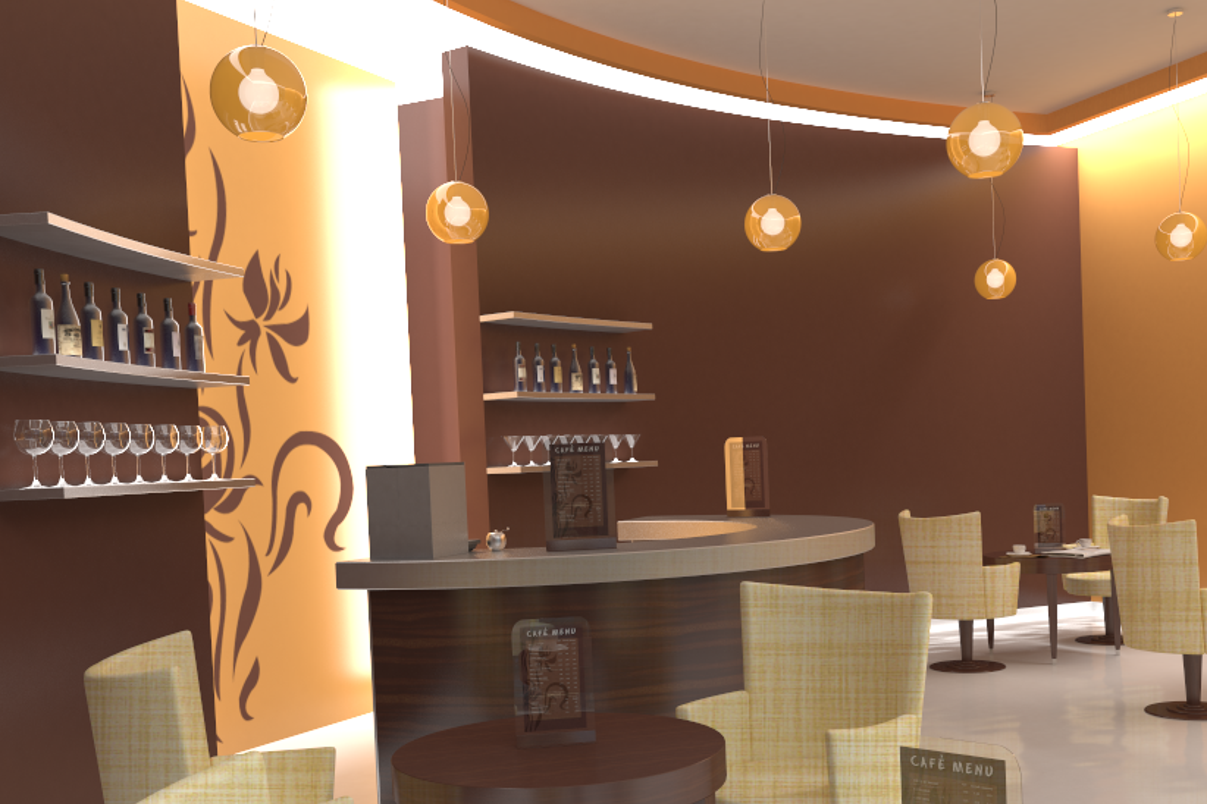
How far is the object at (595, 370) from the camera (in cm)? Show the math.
Opposite edges: (592, 346), (593, 394)
Actual size ~ 29.1 cm
Apparent size = sqrt((593 - 592)**2 + (394 - 346)**2) = 48 px
Focal length ~ 1300 px
Distance from the camera = focal length * actual size / apparent size = 1300 * 29.1 / 48 = 788.1 cm
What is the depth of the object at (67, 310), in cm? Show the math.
Opposite edges: (65, 274), (69, 356)
Actual size ~ 28.1 cm
Apparent size = sqrt((69 - 65)**2 + (356 - 274)**2) = 82 px
Distance from the camera = focal length * actual size / apparent size = 1300 * 28.1 / 82 = 445.5 cm
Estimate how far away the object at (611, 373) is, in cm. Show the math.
Opposite edges: (609, 347), (609, 393)
Actual size ~ 29.3 cm
Apparent size = 393 - 347 = 46 px
Distance from the camera = focal length * actual size / apparent size = 1300 * 29.3 / 46 = 828.0 cm
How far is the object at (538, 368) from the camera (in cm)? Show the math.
Opposite edges: (538, 343), (539, 392)
Actual size ~ 29.0 cm
Apparent size = sqrt((539 - 538)**2 + (392 - 343)**2) = 49 px
Distance from the camera = focal length * actual size / apparent size = 1300 * 29.0 / 49 = 769.4 cm
